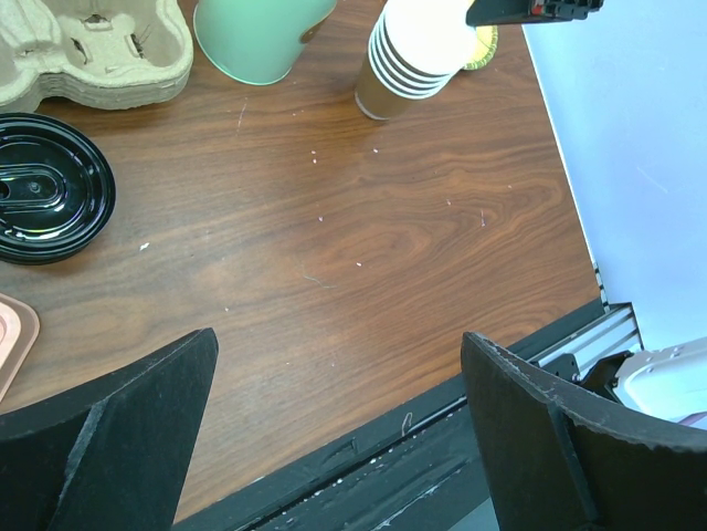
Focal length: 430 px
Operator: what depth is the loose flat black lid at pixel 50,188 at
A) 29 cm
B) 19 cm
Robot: A) 29 cm
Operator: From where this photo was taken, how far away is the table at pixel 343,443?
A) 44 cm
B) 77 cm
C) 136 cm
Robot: A) 44 cm
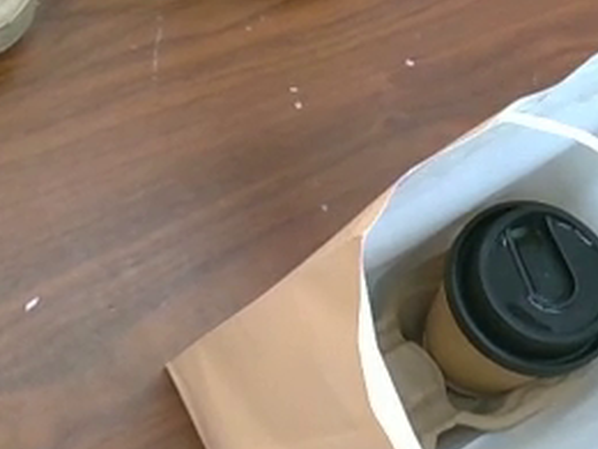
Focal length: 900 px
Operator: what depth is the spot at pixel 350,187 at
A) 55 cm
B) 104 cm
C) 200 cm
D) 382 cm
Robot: A) 55 cm
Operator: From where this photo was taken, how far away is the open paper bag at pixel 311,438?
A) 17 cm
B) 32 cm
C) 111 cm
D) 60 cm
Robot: B) 32 cm
